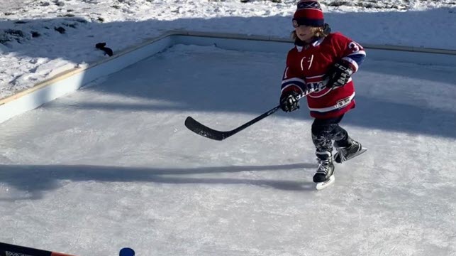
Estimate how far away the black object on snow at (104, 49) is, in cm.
555.9
